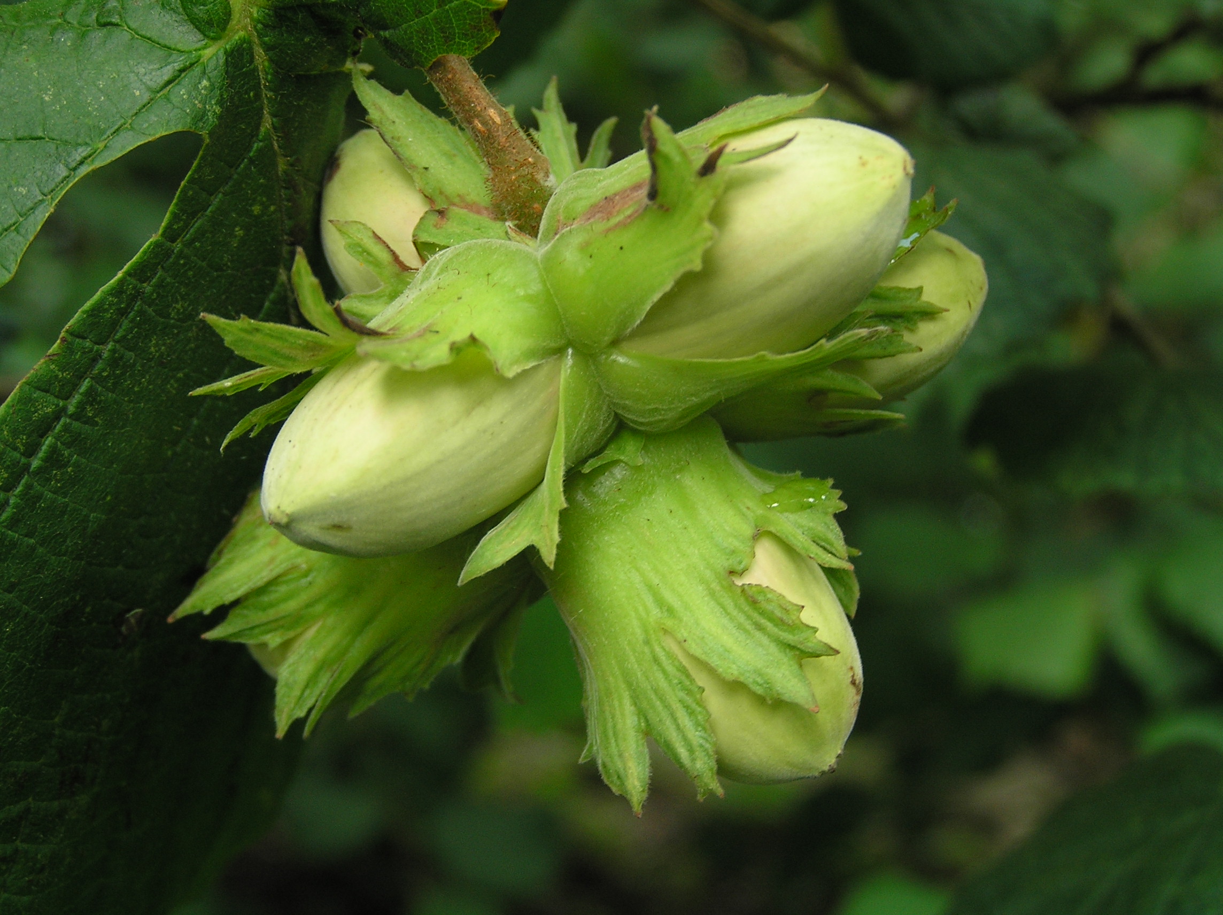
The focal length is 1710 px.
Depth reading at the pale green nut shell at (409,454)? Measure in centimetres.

10.6cm

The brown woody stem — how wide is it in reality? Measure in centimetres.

0.3cm

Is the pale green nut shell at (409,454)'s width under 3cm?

Yes

